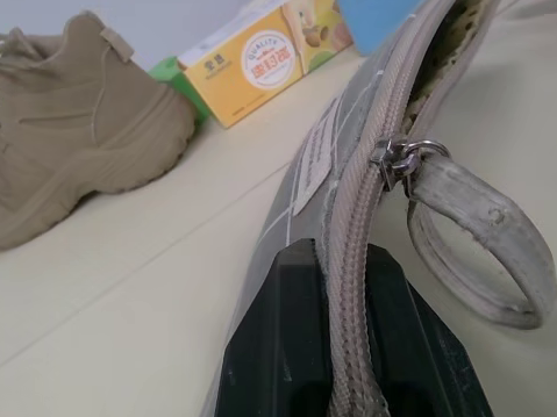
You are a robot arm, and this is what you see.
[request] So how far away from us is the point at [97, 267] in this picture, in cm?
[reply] 32 cm
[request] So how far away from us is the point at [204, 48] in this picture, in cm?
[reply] 39 cm
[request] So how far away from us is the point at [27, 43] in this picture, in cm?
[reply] 37 cm
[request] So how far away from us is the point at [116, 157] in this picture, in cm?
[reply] 38 cm
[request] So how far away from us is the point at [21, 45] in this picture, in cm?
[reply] 36 cm
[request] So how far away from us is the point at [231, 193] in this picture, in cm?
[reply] 30 cm
